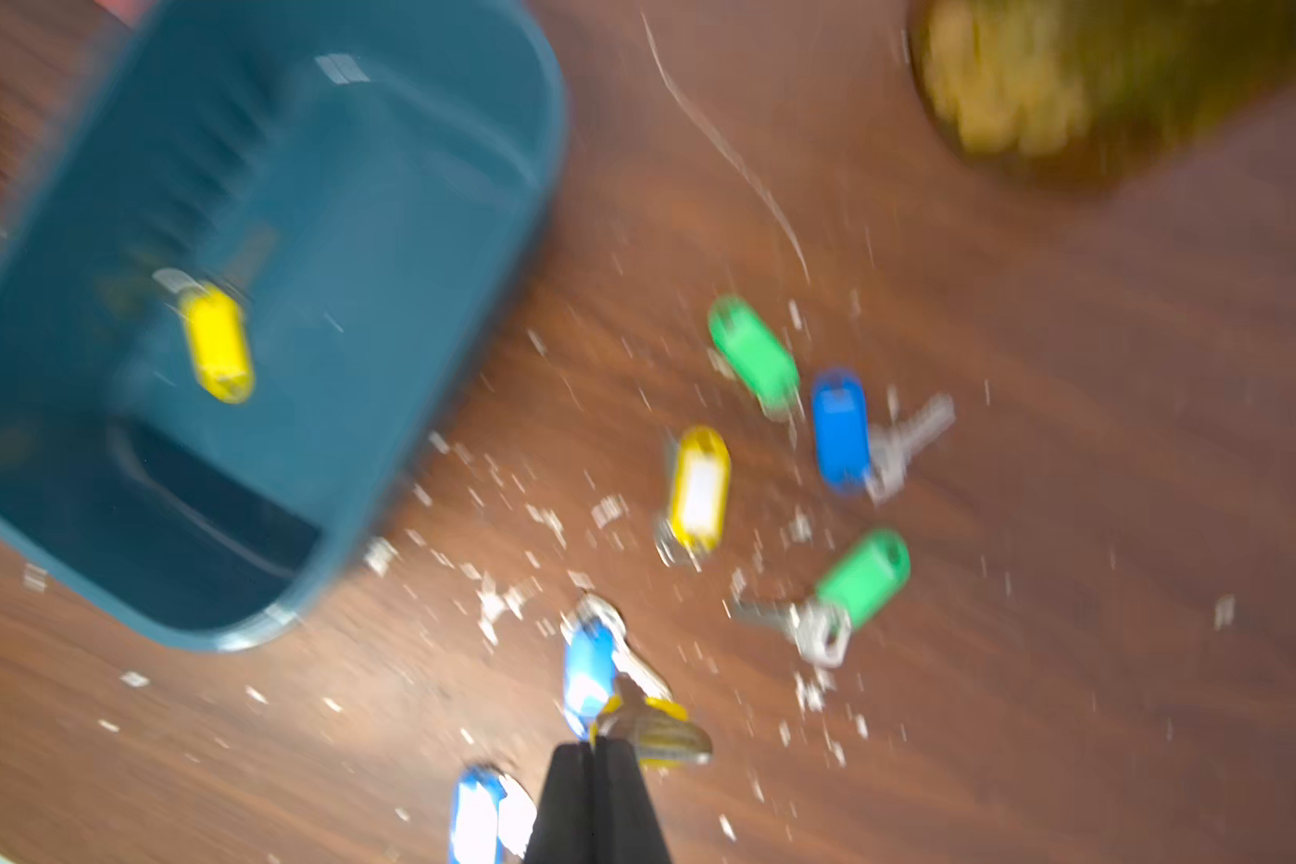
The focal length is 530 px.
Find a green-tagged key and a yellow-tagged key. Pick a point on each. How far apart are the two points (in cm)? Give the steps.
Green-tagged key: at (758, 358), depth ≈ 25.0 cm
Yellow-tagged key: at (700, 482), depth ≈ 24.8 cm
Gap in the image plane ≈ 6.2 cm
Depth gap = 25.0 - 24.8 = 0.2 cm
Total distance = sqrt(gap in the image plane^2 + depth gap^2) = sqrt(6.2^2 + 0.2^2) = 6.2 cm
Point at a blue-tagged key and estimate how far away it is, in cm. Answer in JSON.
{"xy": [841, 430], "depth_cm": 24.6}
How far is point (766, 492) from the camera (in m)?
0.252
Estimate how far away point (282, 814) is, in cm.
24.4
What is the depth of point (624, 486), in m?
0.254
